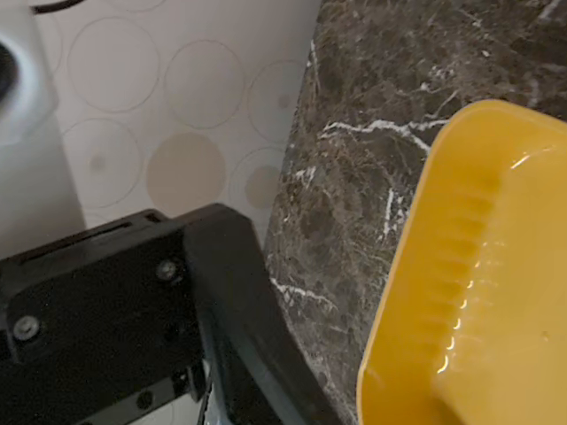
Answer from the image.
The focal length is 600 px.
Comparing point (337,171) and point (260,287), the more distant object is point (337,171).
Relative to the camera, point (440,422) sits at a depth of 0.44 meters.
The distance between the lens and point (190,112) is 0.73 meters.
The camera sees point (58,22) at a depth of 0.64 meters.
